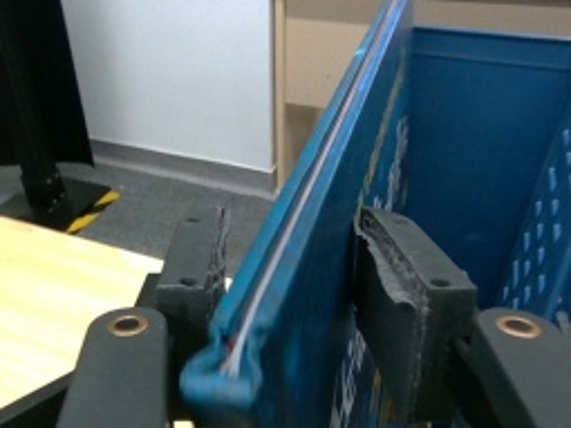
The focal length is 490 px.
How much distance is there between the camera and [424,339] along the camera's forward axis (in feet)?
0.248

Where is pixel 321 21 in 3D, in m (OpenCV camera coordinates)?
(0.095, -0.523, 1.330)

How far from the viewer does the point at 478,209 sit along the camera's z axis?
0.268 metres

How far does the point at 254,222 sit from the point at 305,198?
1470mm

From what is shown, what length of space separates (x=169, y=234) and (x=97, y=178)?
0.470 m

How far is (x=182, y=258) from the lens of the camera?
8.1 cm

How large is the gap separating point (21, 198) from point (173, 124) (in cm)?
59.9

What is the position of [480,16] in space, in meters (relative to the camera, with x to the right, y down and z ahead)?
(0.466, -0.474, 1.201)

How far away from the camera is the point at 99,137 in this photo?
1820 mm

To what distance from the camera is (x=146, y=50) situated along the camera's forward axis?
5.016ft

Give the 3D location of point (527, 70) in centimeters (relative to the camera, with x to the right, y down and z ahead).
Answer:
(10.7, -6.4, 22.5)

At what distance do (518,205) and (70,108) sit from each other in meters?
1.452

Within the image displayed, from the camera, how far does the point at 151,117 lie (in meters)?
1.683

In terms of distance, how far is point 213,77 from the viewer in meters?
1.511

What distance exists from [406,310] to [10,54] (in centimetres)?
152.0

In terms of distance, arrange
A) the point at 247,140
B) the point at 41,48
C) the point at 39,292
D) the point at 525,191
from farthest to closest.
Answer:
1. the point at 247,140
2. the point at 41,48
3. the point at 39,292
4. the point at 525,191

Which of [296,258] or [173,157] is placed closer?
[296,258]

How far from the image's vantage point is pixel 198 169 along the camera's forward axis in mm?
1732

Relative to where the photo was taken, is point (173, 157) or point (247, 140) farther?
point (173, 157)

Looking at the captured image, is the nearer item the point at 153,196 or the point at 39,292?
the point at 39,292

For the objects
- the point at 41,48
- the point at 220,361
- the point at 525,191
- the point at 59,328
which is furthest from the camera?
the point at 41,48

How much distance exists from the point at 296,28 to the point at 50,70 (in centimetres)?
72.2

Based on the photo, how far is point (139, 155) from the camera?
5.887ft
